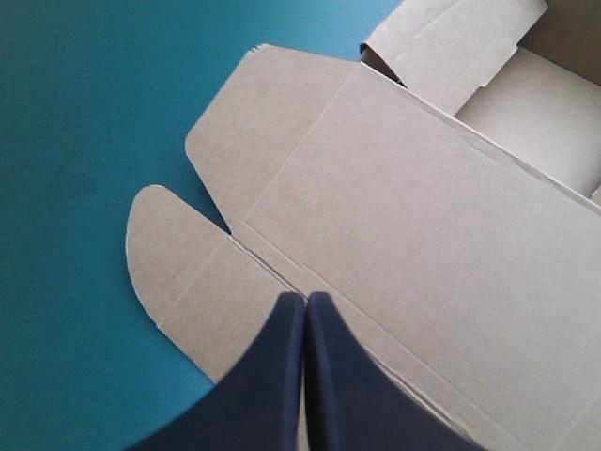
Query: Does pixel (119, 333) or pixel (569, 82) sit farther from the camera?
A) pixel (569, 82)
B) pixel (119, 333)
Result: A)
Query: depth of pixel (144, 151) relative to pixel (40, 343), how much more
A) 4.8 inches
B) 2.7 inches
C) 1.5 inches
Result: B)
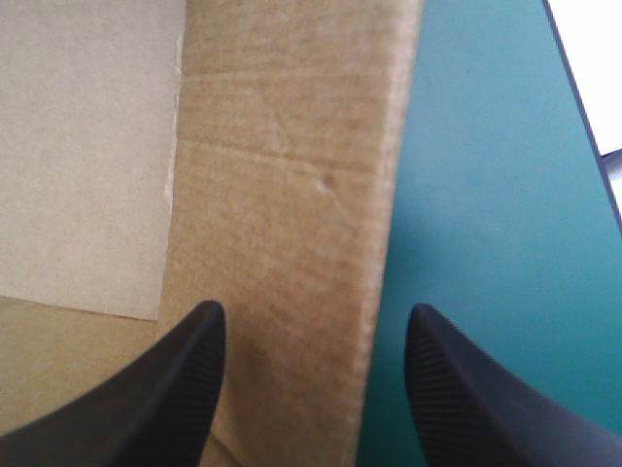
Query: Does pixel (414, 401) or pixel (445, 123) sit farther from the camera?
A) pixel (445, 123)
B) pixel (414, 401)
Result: A)
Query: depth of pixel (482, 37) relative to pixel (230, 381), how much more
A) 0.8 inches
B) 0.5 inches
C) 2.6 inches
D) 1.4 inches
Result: D)
